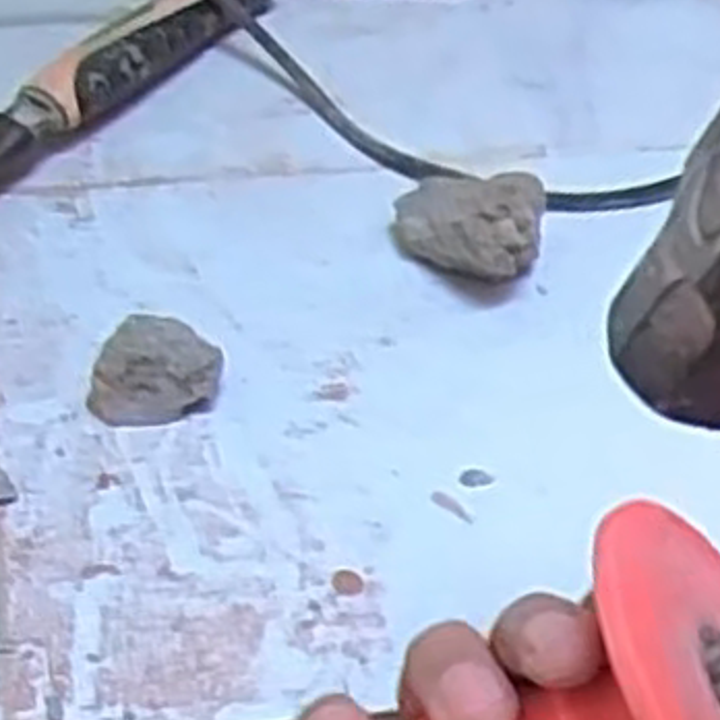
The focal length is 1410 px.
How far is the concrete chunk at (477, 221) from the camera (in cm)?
51.9
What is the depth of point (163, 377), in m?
0.457
